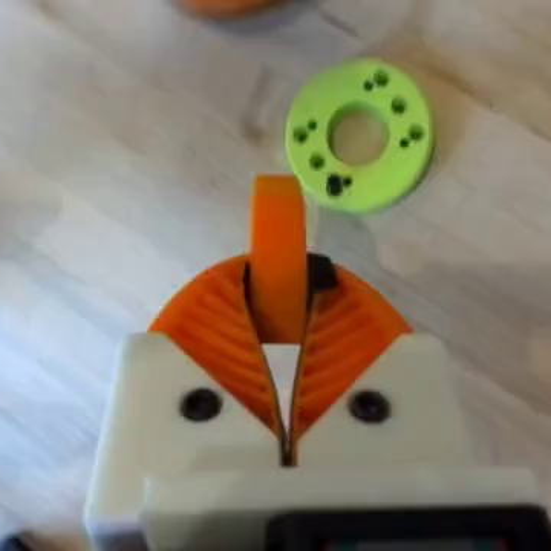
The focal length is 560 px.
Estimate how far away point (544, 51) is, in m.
0.358
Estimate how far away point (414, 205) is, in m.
0.364
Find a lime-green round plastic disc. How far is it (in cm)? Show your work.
Pixel: (363, 84)
Endpoints: (288, 160), (429, 113)
Span in the image = sqrt((429 - 288)^2 + (160 - 113)^2) = 149 px
Actual span: about 9.2 cm
Distance from the camera = focal length * actual span / span in the image = 560 * 9.2 / 149 = 34.6 cm
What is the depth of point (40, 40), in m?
0.408
